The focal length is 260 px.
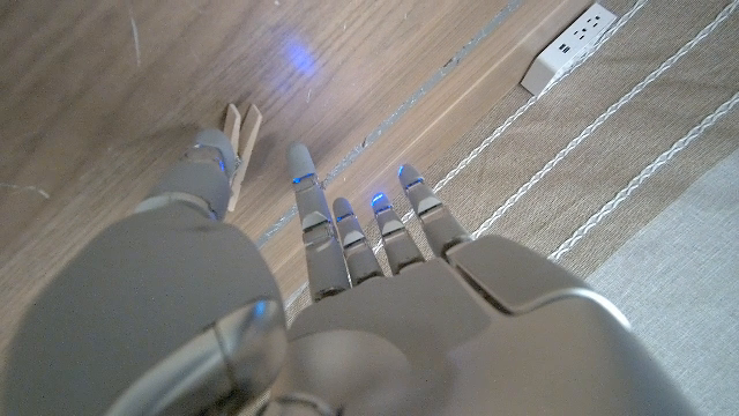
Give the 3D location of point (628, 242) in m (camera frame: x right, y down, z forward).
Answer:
(0.412, 0.040, 0.403)

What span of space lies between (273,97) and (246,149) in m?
0.030

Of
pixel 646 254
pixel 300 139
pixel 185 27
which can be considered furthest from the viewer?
pixel 646 254

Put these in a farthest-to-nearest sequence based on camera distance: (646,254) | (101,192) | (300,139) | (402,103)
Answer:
(646,254)
(402,103)
(300,139)
(101,192)

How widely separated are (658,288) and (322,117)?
53.0 cm

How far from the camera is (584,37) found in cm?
42.8

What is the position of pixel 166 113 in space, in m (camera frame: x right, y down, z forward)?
(-0.086, -0.040, 0.112)

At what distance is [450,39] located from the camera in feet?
0.737

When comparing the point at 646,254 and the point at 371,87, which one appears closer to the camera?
the point at 371,87

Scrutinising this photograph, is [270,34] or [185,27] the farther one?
[270,34]

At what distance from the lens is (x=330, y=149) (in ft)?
0.729

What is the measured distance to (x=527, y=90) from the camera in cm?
48.7

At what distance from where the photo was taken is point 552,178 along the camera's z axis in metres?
0.445

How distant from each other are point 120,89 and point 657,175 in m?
0.641

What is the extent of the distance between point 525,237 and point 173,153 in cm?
48.6

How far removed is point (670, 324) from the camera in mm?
370

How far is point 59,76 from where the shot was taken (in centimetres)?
8.3

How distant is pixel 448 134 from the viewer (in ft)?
1.417

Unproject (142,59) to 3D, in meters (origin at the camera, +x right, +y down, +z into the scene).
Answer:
(-0.080, -0.051, 0.094)

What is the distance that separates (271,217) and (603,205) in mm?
508

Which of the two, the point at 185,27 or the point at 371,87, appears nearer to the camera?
the point at 185,27

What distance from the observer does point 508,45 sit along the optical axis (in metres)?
0.324

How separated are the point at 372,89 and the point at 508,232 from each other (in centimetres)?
36.5
